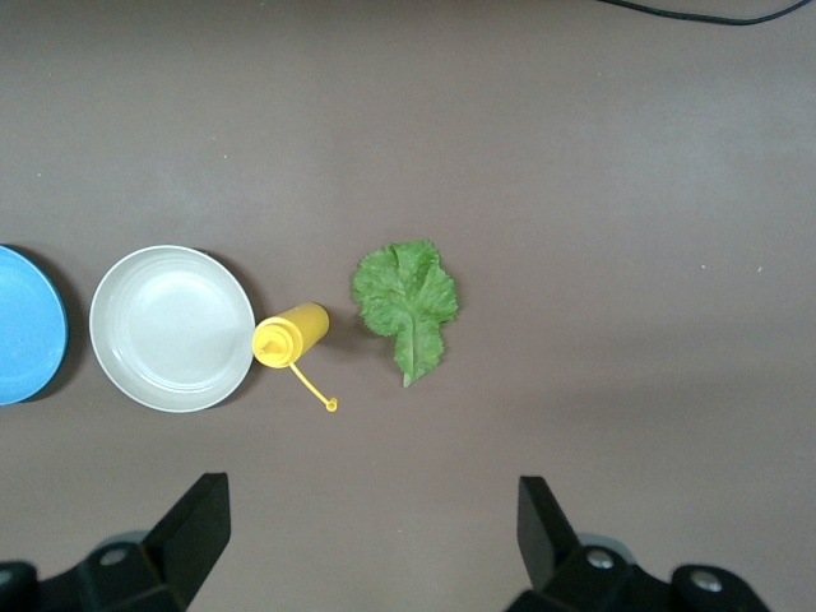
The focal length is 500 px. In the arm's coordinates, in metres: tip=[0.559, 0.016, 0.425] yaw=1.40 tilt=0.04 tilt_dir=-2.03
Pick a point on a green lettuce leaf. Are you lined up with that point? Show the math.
Green lettuce leaf: at (403, 292)
Going straight down, the gripper lands at: (413, 323)
Error right in the picture ~ -0.011 m
Error up in the picture ~ 0.036 m
Picture right, in the arm's axes = (cos(yaw), sin(yaw)) = (cos(1.40), sin(1.40)) = (0.170, 0.985)
Picture up, in the arm's axes = (-sin(yaw), cos(yaw)) = (-0.985, 0.170)
Move = error right * picture right + error up * picture up = -0.011 * (0.170, 0.985) + 0.036 * (-0.985, 0.170) = (-0.037, -0.005) m
Target = tip + move = (0.559, 0.016) + (-0.037, -0.005) = (0.522, 0.011) m
Length of the move = sqrt((-0.037)**2 + (-0.005)**2) = 0.037 m
Lined up (within 0.02 m)? 0.037 >= 0.02, so no
